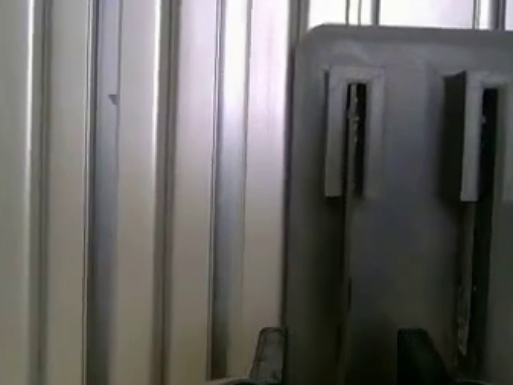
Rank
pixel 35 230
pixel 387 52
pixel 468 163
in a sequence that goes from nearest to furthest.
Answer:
pixel 468 163 → pixel 387 52 → pixel 35 230

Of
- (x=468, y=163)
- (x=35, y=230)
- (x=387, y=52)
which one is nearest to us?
(x=468, y=163)

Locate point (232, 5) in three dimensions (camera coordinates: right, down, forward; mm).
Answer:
(-8, -59, 187)

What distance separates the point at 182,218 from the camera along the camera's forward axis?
193mm

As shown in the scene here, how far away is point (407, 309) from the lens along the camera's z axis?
18.2cm

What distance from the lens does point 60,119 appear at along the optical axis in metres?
0.193

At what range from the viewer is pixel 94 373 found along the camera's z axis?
20.0 cm

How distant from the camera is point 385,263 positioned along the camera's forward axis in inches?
7.13

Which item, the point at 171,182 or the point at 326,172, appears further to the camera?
the point at 171,182

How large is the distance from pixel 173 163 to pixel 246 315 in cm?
5.4

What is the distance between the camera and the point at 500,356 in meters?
0.181

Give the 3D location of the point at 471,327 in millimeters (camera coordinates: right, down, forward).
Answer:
(60, 38, 166)

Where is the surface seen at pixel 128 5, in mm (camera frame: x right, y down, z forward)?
(-40, -59, 188)

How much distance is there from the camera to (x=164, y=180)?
0.632 ft

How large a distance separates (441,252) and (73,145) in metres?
0.119

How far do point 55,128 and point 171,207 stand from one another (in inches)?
1.74

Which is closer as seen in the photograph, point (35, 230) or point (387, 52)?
point (387, 52)

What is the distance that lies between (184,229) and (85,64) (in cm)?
6.0

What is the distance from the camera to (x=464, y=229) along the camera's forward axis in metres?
0.174

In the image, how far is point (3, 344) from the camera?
0.652ft
